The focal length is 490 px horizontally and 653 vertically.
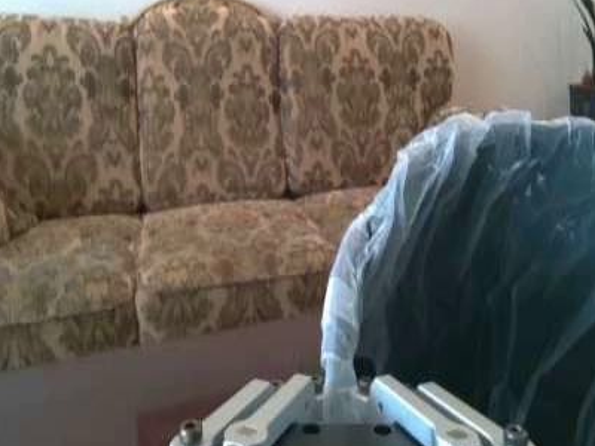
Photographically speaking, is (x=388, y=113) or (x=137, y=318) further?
(x=388, y=113)

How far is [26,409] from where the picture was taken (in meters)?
0.729

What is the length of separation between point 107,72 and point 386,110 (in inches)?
40.81

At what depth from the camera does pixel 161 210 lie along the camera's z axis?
170.5 centimetres

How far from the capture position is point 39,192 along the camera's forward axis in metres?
1.617

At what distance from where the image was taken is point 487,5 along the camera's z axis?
2.364 metres

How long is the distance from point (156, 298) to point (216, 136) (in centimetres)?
67.9

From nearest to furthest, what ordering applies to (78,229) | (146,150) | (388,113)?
1. (78,229)
2. (146,150)
3. (388,113)

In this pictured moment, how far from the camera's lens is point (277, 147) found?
1.845m

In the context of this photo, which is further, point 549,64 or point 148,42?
point 549,64

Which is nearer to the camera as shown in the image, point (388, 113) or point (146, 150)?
point (146, 150)

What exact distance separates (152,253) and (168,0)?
880mm

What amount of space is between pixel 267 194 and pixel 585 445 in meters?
1.611

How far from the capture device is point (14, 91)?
5.213 ft

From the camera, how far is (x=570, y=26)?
2.529 meters

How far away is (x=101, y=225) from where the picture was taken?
1560mm

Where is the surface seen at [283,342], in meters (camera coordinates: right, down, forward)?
(-0.026, 0.159, 0.868)

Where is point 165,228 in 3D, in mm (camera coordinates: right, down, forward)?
(-416, 11, 1537)

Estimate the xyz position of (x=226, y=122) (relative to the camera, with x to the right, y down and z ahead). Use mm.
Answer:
(-262, -278, 1784)

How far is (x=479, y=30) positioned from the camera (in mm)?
2375

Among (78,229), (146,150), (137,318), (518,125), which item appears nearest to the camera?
(518,125)

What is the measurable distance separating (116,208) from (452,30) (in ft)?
5.459

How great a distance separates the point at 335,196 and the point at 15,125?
3.576 ft
